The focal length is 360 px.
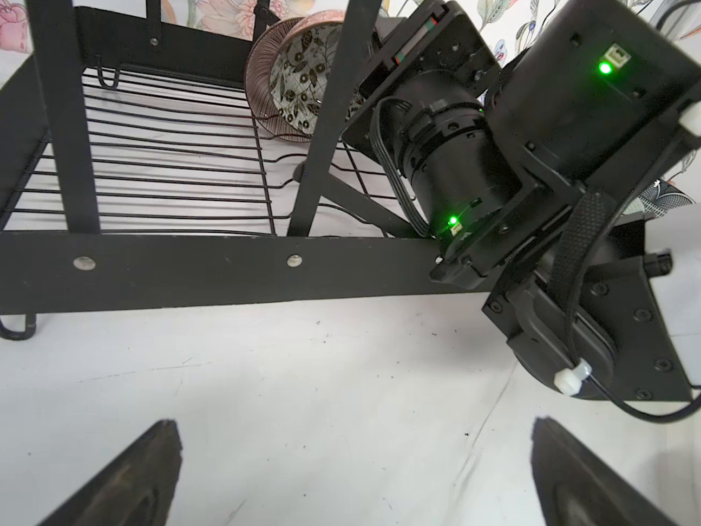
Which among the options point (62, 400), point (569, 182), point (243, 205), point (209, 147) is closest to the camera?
point (569, 182)

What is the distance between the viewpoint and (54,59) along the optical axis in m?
0.113

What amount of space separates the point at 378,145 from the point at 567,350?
0.467ft

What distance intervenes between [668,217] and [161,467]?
0.671ft

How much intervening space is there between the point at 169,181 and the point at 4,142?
9.8cm

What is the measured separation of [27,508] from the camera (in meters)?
0.153

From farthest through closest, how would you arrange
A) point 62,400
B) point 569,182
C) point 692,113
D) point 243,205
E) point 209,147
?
1. point 209,147
2. point 243,205
3. point 62,400
4. point 569,182
5. point 692,113

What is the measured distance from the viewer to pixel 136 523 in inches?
3.37

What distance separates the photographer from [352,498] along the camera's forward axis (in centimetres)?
18.8

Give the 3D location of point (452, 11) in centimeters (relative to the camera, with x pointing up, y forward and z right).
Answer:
(13.3, 19.6, 5.8)

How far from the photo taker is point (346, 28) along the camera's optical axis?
0.129m

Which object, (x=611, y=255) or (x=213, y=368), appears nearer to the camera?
(x=611, y=255)

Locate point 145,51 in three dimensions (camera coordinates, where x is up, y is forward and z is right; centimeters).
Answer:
(19.2, 34.4, -19.9)

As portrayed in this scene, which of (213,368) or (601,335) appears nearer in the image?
(601,335)

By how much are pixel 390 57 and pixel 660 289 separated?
0.181 meters

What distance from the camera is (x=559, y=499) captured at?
0.285 ft

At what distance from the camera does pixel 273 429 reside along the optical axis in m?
0.198

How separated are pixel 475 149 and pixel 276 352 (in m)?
0.157

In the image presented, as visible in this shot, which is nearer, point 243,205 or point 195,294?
point 195,294

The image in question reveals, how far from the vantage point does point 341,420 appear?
0.211 metres

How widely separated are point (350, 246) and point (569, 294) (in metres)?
0.103

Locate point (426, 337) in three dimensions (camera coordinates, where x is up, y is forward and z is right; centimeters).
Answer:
(-4.9, 26.7, 5.5)

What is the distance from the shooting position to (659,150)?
0.414 ft
